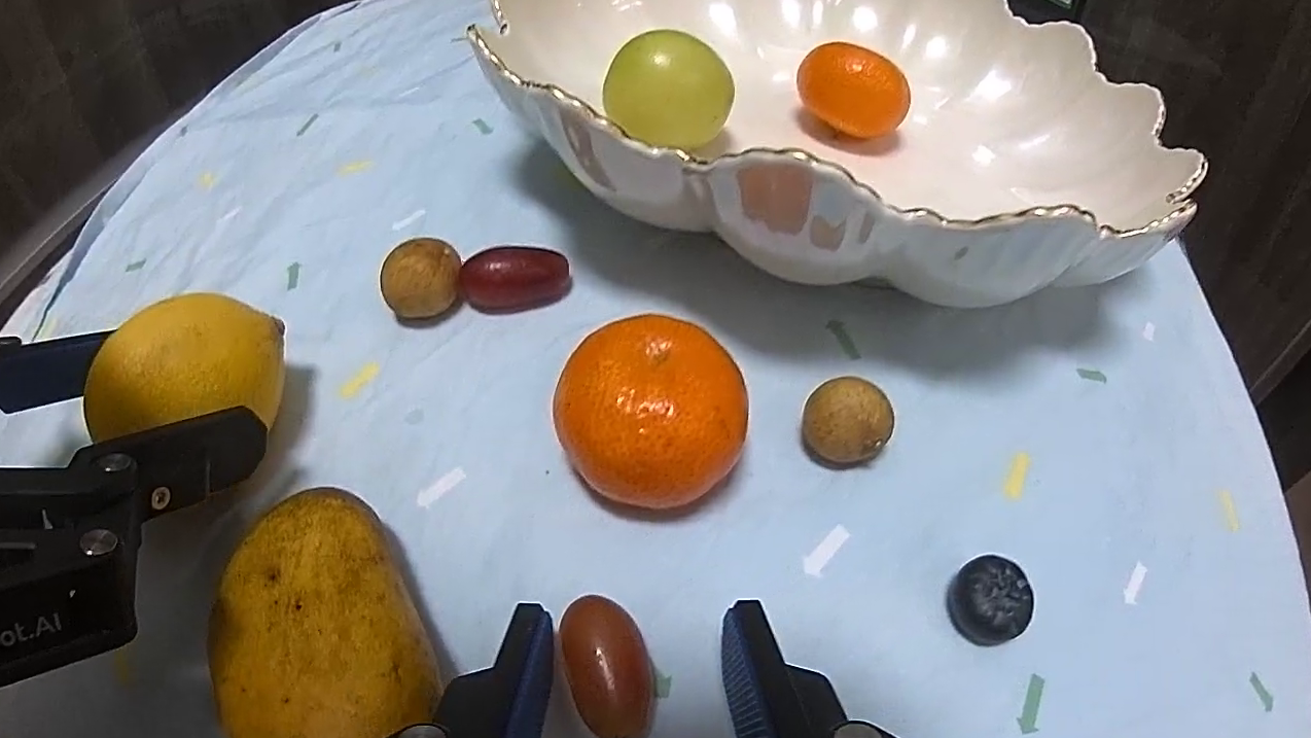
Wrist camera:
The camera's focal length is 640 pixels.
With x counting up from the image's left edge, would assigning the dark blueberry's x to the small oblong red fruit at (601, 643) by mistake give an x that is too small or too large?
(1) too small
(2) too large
2
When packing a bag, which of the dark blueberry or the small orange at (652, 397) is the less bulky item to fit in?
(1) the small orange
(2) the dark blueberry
2
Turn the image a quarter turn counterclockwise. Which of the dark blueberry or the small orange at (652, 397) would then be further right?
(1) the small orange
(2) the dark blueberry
2
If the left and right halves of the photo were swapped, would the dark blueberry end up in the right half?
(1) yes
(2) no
2
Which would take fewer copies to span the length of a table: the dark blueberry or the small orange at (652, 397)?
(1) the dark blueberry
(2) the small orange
2
